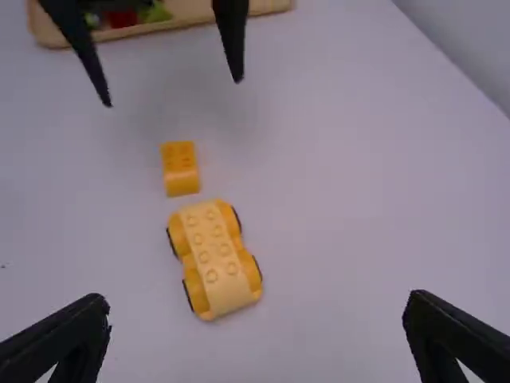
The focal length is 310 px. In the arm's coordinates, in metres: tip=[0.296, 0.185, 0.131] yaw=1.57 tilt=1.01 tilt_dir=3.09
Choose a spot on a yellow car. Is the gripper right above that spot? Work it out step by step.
Yellow car: at (221, 282)
Spot straight below the gripper: (241, 357)
Offset right in the image ≈ -0.016 m
Offset up in the image ≈ 0.047 m
Image right, in the arm's axes = (cos(yaw), sin(yaw)) = (cos(1.57), sin(1.57)) = (0.001, 1.000)
Image up, in the arm's axes = (-sin(yaw), cos(yaw)) = (-1.000, 0.001)
Move = offset right × image right + offset up × image up = -0.016 × (0.001, 1.000) + 0.047 × (-1.000, 0.001) = (-0.047, -0.016) m
Target = tip + move = (0.296, 0.185) + (-0.047, -0.016) = (0.249, 0.169) m
Length of the move = √((-0.047)² + (-0.016)²) = 0.050 m
Lined up (within 0.02 m)? 0.050 ≥ 0.02, so no
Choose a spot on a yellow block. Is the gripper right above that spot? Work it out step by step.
Yellow block: at (181, 179)
Spot straight below the gripper: (241, 357)
Offset right in the image ≈ -0.060 m
Offset up in the image ≈ 0.149 m
Image right, in the arm's axes = (cos(yaw), sin(yaw)) = (cos(1.57), sin(1.57)) = (0.001, 1.000)
Image up, in the arm's axes = (-sin(yaw), cos(yaw)) = (-1.000, 0.001)
Move = offset right × image right + offset up × image up = -0.060 × (0.001, 1.000) + 0.149 × (-1.000, 0.001) = (-0.149, -0.060) m
Target = tip + move = (0.296, 0.185) + (-0.149, -0.060) = (0.147, 0.125) m
Length of the move = √((-0.149)² + (-0.060)²) = 0.161 m
Lined up (within 0.02 m)? 0.161 ≥ 0.02, so no
